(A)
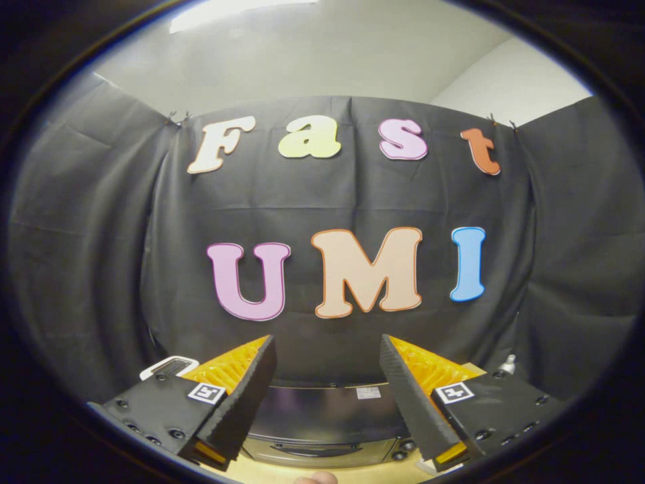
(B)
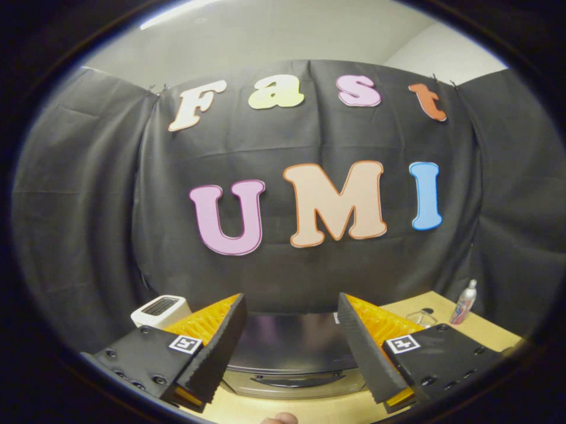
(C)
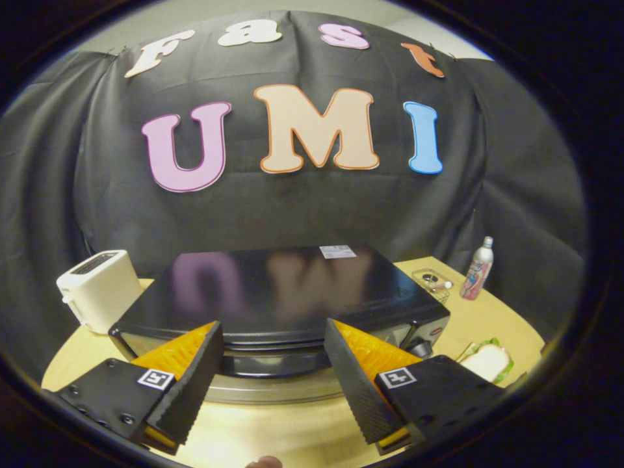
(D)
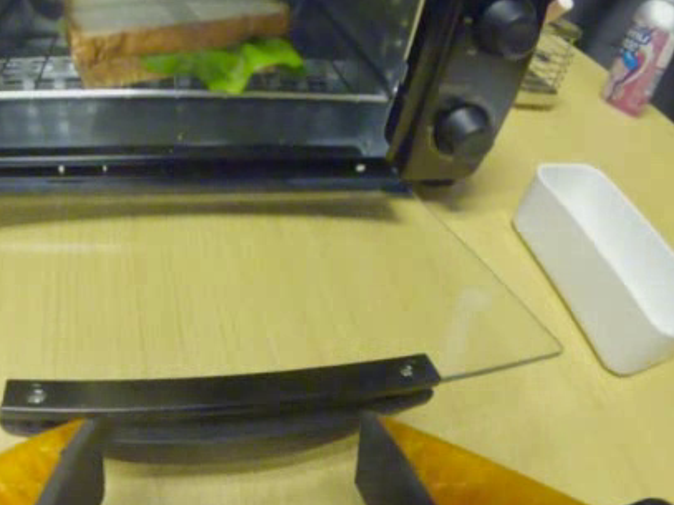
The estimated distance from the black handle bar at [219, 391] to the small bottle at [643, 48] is 63.7 cm.
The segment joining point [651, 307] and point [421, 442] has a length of 23.9 cm.
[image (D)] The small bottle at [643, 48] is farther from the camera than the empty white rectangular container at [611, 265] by 26.0 cm.
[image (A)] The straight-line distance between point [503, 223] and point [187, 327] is 134.7 cm.
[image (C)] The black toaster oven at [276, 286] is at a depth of 21.6 cm.
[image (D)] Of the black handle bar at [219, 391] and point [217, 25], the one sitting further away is point [217, 25].
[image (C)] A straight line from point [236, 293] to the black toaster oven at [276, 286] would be 4.3 cm long.
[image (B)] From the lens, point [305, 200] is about 64.3 cm away.
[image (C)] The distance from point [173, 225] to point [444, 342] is 78.4 cm.
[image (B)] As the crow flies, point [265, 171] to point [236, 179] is 11.0 cm.
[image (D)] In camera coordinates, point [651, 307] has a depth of 29.7 cm.
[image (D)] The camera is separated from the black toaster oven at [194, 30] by 24.1 cm.
